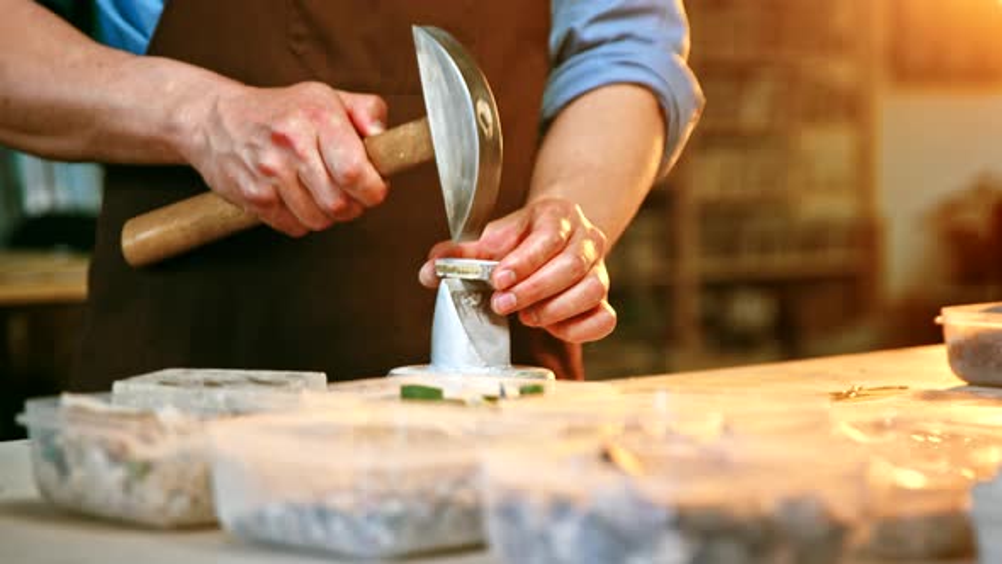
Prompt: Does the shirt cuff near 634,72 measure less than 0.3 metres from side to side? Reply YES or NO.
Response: YES

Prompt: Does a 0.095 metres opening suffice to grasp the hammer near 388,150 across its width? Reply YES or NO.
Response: NO

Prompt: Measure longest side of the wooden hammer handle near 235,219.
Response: approx. 0.22 metres

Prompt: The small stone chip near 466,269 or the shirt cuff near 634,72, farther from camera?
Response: the shirt cuff

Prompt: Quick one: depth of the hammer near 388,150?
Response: approx. 1.35 metres

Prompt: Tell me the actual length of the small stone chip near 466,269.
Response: approx. 0.03 metres

